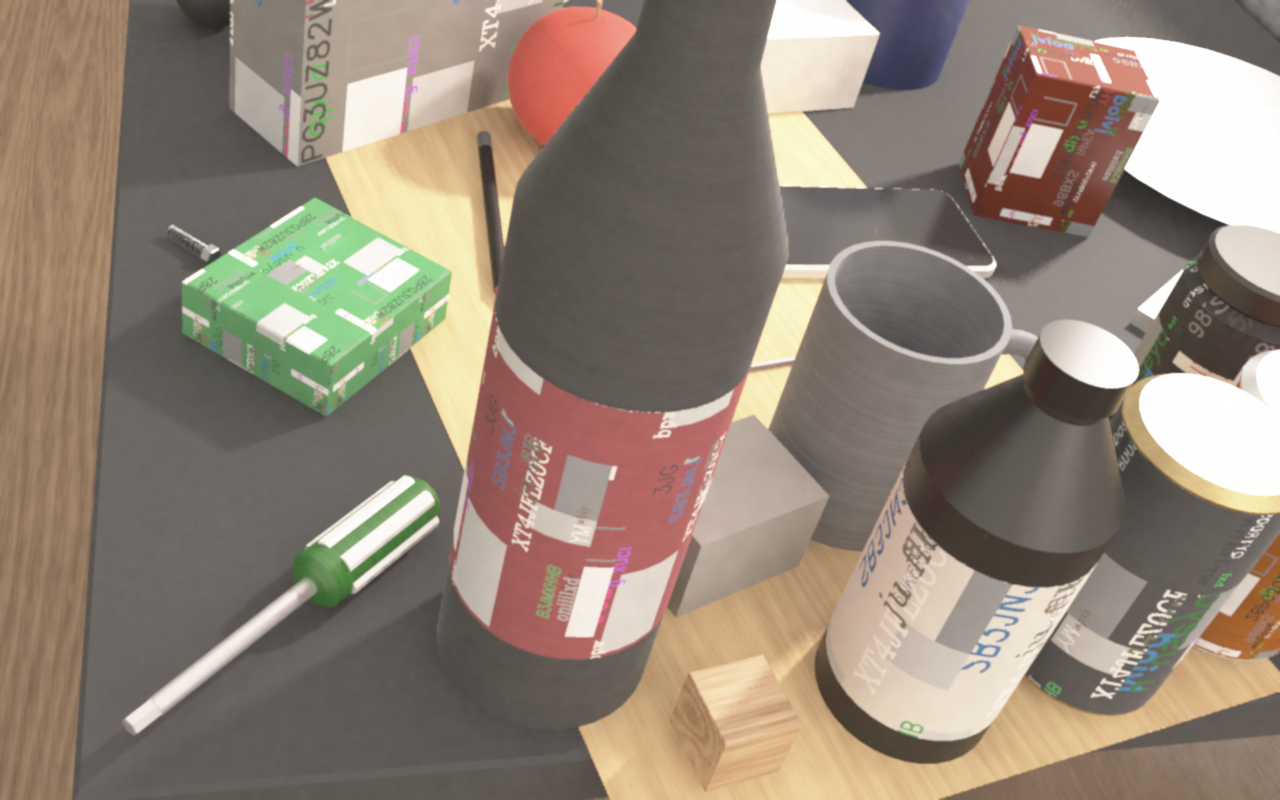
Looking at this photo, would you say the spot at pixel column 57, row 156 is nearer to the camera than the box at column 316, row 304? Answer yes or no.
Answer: No
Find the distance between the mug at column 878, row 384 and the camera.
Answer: 0.504 metres
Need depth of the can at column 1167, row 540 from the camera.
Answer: 0.458 metres
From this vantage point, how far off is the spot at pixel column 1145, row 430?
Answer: 0.457 metres
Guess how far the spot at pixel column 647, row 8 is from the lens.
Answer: 0.327 metres
